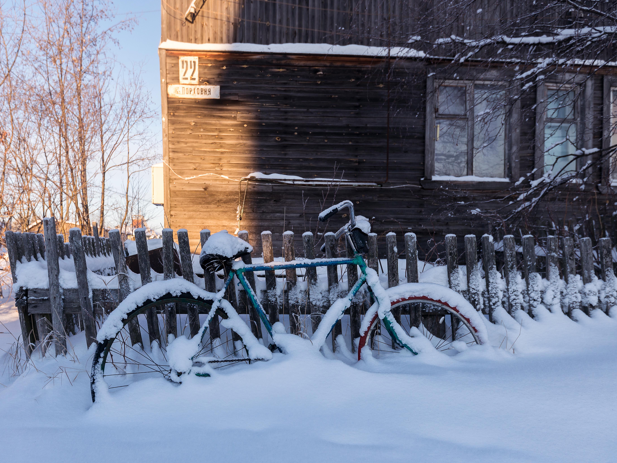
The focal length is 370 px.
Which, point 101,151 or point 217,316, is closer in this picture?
point 217,316

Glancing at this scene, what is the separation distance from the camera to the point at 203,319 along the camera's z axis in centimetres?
291

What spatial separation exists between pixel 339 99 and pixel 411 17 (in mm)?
1891

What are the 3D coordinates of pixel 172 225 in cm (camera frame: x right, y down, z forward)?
(-246, -11, 675)

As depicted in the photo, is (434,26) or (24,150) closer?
(434,26)

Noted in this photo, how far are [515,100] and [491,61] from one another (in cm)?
181

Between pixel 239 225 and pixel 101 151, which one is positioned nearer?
pixel 239 225

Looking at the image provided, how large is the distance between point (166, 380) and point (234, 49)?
5985 millimetres

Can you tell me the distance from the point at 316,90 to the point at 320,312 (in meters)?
5.03

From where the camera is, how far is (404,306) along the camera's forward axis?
3.05 meters

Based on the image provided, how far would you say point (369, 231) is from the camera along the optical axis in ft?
8.16

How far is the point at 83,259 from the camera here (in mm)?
2804

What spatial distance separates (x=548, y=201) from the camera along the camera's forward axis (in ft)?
17.2

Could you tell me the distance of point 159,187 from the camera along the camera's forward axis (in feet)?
23.4

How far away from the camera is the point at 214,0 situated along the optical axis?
6.64m

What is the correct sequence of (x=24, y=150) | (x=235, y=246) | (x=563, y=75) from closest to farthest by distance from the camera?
(x=235, y=246) < (x=563, y=75) < (x=24, y=150)

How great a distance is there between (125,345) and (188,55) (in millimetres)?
5557

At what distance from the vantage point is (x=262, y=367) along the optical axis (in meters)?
2.23

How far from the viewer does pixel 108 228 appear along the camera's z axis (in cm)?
910

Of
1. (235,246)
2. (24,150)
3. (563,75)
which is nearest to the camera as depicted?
(235,246)

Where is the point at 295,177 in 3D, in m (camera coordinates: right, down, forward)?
(-0.24, -0.99, 6.79)

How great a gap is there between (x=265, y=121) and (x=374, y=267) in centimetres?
462

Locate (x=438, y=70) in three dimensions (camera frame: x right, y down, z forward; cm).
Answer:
(237, -294, 671)
